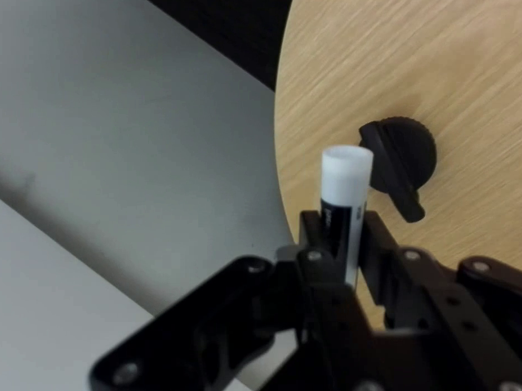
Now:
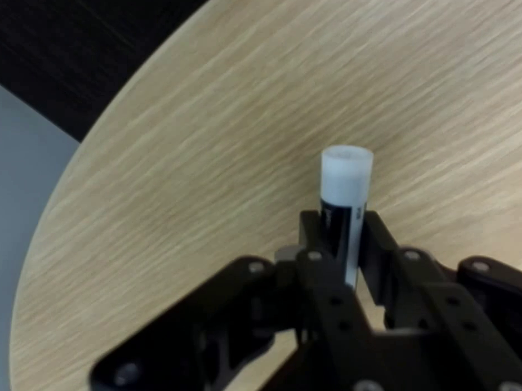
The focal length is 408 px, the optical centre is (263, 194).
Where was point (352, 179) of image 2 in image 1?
moved
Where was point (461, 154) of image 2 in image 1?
out of view
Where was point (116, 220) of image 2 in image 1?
out of view
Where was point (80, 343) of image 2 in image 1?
[323, 53]
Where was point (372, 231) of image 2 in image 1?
on the gripper
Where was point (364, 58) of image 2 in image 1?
out of view
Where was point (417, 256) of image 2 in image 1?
on the gripper
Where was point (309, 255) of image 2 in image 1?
on the gripper
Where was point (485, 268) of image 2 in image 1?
on the gripper
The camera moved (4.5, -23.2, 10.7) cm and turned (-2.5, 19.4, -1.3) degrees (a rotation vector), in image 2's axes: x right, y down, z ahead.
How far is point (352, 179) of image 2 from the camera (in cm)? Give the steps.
In image 1: it moved, so can't triangulate
Estimated depth ~ 15.1 cm
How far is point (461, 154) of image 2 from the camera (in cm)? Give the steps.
In image 1: out of view, so can't triangulate
Estimated depth ~ 18.6 cm
